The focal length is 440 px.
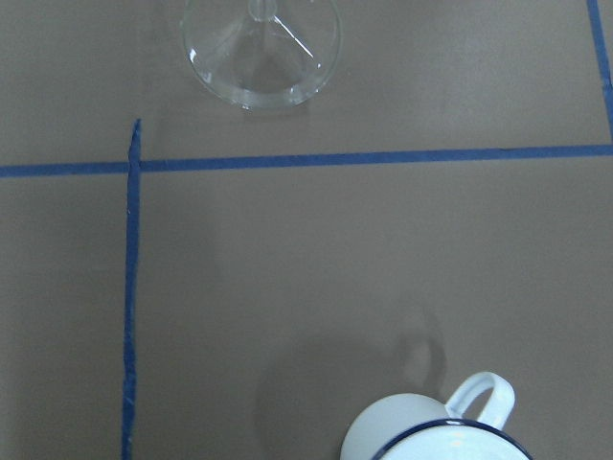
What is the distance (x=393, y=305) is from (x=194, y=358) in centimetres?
15.6

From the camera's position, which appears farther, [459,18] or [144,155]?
[459,18]

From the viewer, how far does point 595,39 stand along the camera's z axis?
383mm

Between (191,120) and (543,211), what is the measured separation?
0.967 feet

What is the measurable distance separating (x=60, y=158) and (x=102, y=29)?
4.52 inches

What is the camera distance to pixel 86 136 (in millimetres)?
356

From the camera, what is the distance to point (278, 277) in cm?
34.5

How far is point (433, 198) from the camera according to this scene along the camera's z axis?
35.8 cm

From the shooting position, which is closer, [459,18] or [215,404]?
[215,404]

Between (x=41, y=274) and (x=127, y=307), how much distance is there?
0.071 meters

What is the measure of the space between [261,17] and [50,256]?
25.8cm

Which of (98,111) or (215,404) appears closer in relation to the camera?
(215,404)

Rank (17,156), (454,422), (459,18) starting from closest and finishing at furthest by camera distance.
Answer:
(454,422) → (17,156) → (459,18)

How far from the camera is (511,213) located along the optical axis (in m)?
0.358

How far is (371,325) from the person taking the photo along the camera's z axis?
342mm

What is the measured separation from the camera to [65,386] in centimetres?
32.9

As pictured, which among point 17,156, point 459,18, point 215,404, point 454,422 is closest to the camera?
point 454,422

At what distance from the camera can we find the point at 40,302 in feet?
1.106

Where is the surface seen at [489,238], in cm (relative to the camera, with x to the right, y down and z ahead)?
(14.6, 0.5, 35.5)

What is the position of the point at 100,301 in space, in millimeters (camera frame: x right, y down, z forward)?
(-157, 53, 338)

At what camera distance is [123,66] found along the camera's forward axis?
36.5cm

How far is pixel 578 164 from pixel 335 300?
23.0cm

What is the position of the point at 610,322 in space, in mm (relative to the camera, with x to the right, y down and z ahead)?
(239, 71, 349)
